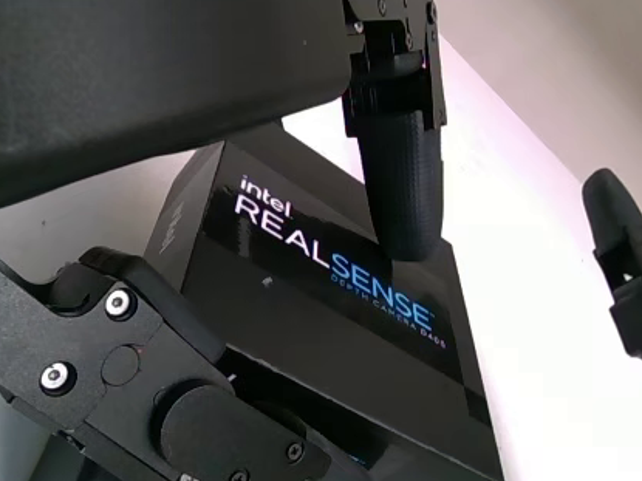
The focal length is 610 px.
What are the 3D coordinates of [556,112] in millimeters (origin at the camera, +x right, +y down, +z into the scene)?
(253, -139, 658)

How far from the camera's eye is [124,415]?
0.286 feet

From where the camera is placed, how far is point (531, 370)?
40.3 centimetres

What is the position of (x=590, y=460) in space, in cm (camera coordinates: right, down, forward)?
(17.2, 14.1, 39.9)

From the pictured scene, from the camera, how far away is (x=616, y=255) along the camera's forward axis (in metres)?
0.295

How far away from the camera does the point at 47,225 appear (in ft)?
0.643

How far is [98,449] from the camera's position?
86 millimetres

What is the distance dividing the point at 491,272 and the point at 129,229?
28.6 cm

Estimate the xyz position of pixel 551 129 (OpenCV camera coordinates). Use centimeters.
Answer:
(25.3, -12.3, 67.4)

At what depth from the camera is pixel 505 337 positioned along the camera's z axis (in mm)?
400

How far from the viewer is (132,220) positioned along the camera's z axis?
0.733 feet

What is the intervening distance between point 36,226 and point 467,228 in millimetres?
320

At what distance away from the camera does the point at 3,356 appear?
0.249 feet

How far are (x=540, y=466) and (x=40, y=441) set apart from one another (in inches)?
11.21

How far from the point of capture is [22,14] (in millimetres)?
50
